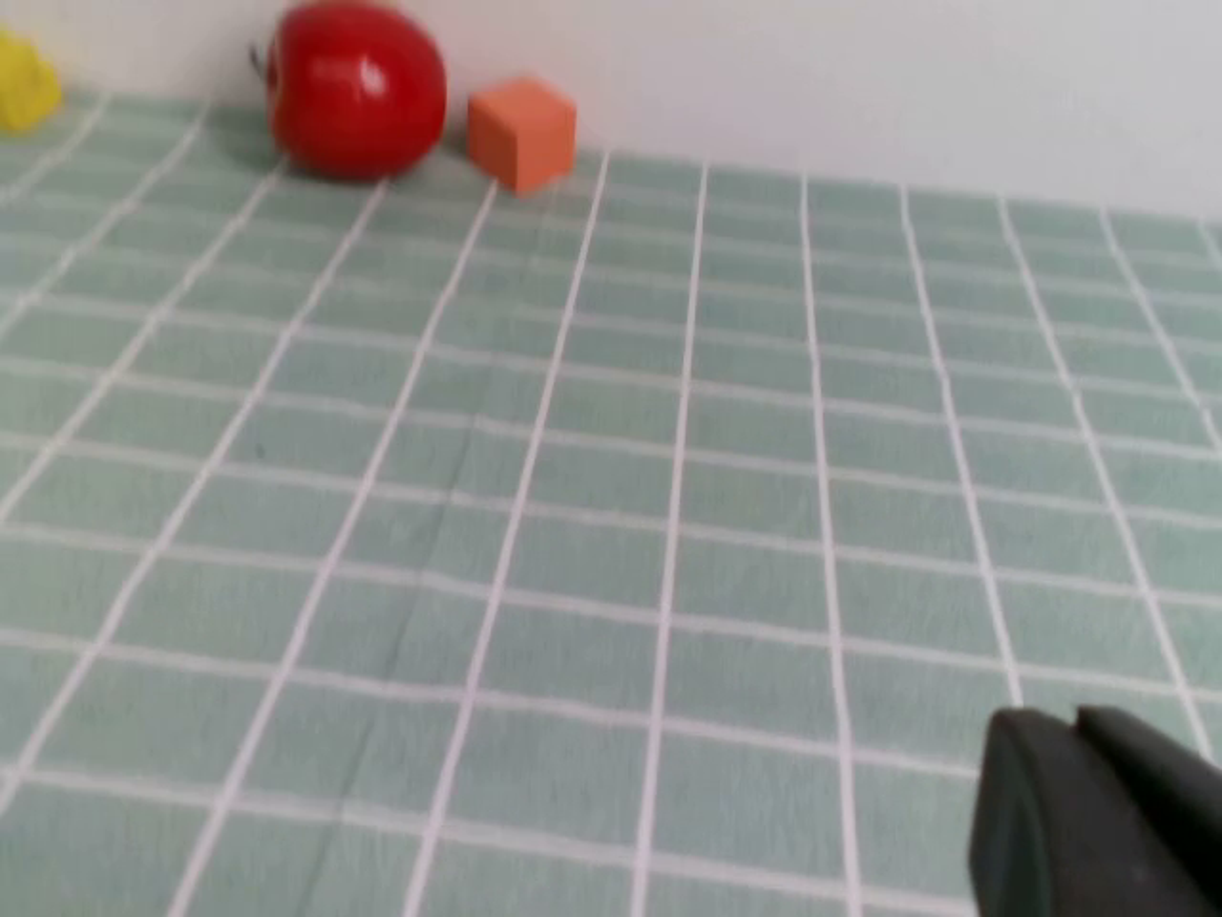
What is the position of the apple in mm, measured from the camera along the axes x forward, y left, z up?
(469, 98, 160)
